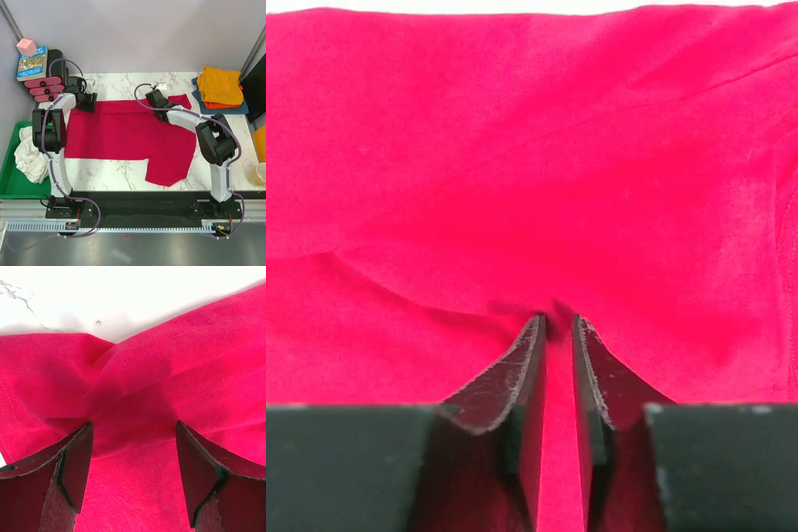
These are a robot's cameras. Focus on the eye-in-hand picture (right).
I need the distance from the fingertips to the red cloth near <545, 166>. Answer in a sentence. The red cloth near <545, 166> lies roughly 6.7 cm from the fingertips.
